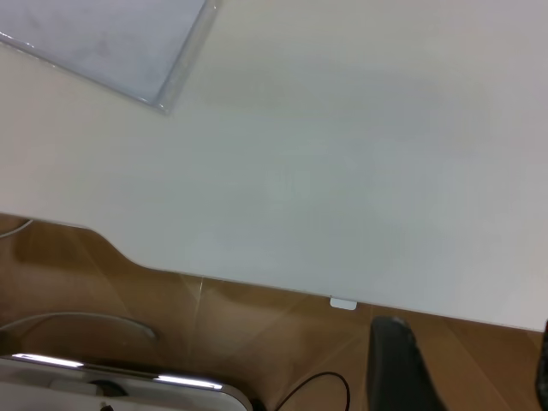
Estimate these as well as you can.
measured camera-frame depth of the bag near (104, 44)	18 in
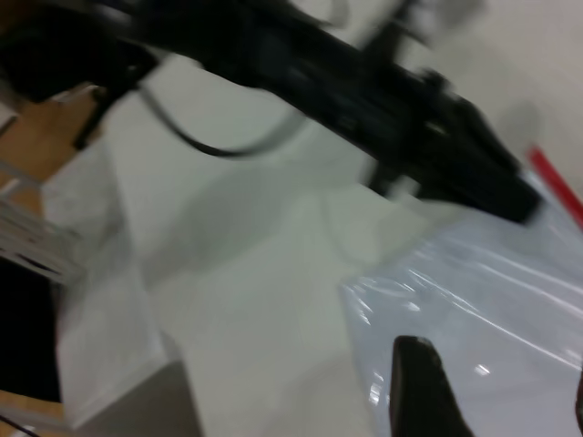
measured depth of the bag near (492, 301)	16 in
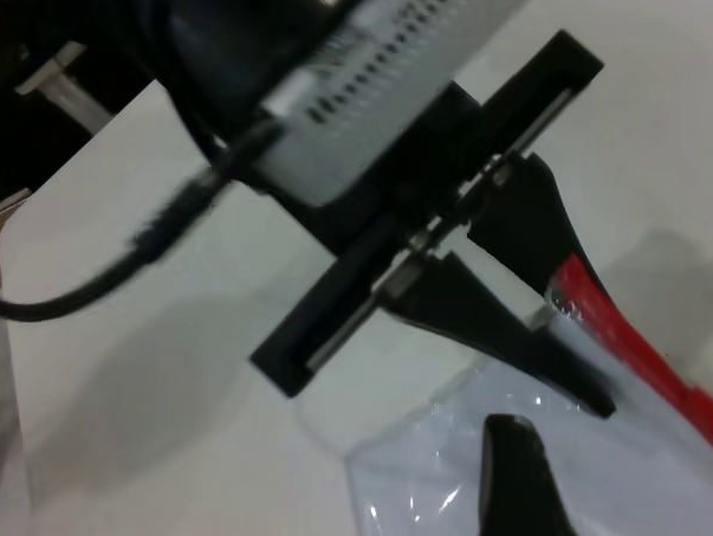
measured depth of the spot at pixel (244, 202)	21 in
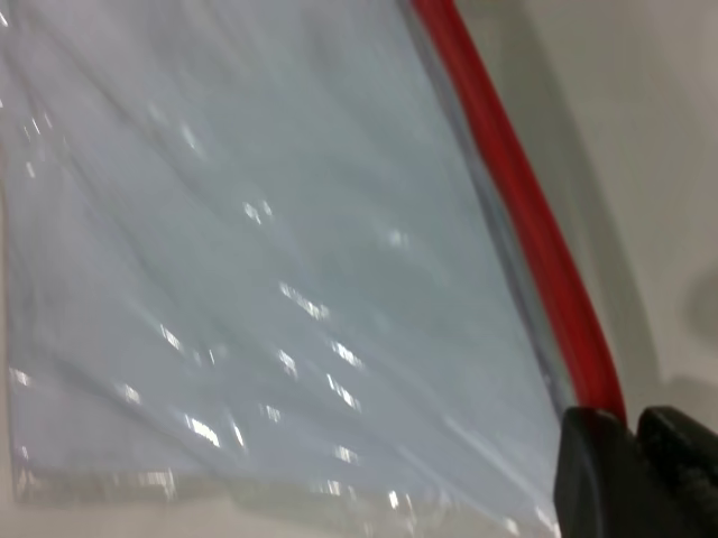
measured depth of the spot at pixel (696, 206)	7 in
